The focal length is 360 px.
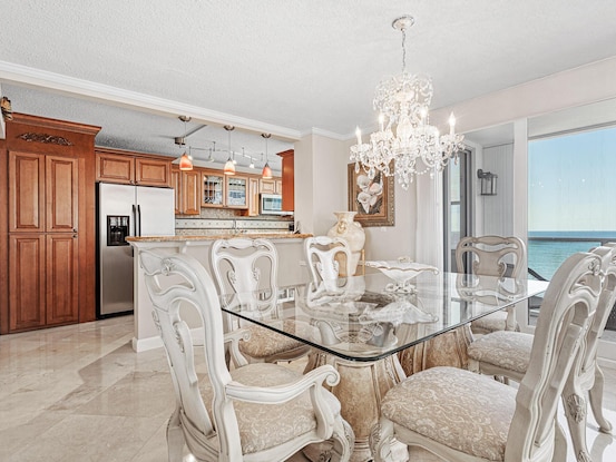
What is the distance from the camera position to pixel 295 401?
1.21m

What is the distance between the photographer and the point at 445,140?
239 centimetres

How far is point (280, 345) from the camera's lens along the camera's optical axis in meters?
1.95

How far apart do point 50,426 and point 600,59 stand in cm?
454

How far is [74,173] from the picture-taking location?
4.31 m

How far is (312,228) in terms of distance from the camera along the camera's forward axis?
15.3 ft

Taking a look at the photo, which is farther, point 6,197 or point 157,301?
point 6,197

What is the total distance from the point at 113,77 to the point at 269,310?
255cm

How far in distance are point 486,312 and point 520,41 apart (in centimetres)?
202

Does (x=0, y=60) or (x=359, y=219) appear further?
(x=359, y=219)

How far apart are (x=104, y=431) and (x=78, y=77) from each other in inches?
108

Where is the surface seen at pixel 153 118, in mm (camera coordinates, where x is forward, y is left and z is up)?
(4381, 1889, 1376)

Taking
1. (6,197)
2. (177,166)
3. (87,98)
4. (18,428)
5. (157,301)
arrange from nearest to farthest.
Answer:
(157,301) < (18,428) < (87,98) < (6,197) < (177,166)

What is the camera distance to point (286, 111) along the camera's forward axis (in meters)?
3.96

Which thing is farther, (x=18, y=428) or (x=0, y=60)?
(x=0, y=60)

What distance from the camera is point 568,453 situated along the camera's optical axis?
1.70m

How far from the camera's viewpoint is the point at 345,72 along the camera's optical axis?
9.79 feet

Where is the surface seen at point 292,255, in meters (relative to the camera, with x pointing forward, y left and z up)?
(4.42, 0.19, -0.30)

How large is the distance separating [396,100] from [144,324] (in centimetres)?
291

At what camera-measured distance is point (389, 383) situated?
170 centimetres

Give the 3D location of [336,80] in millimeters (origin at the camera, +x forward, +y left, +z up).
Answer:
(3139, -257, 1326)

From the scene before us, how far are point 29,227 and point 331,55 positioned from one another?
12.4 feet

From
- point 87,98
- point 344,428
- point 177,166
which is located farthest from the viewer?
point 177,166
